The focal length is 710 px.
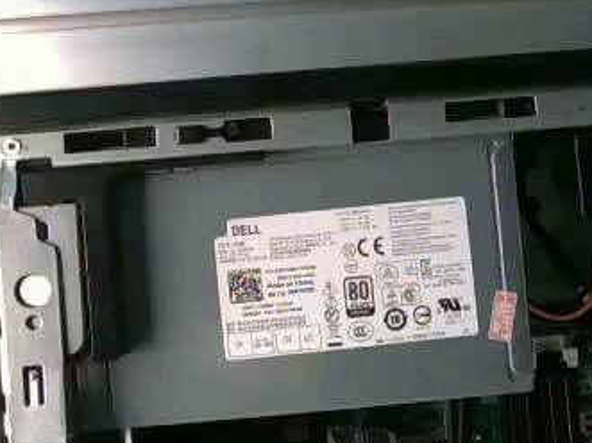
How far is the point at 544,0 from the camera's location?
0.37 m

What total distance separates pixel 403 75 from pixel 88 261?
106 millimetres

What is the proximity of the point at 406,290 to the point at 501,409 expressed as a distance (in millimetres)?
171

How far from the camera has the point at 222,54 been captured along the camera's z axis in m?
0.37

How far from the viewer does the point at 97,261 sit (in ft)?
0.68

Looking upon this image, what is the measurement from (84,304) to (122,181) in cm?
3.8

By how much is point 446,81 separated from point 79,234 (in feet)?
0.38

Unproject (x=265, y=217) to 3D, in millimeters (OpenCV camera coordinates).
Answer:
(-9, -2, 215)

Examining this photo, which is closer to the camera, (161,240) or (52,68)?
(161,240)

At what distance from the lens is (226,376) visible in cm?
21.6

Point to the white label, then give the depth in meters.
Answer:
(351,275), 0.215 meters

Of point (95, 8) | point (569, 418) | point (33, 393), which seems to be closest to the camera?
point (33, 393)

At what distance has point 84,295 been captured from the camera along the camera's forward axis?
0.672ft

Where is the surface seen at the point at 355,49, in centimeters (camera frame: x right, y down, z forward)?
(3.2, -9.2, 37.3)

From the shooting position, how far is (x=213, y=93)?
20.4 centimetres

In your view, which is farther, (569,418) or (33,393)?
(569,418)

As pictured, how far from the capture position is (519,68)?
204 mm

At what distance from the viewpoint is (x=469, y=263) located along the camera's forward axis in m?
0.21
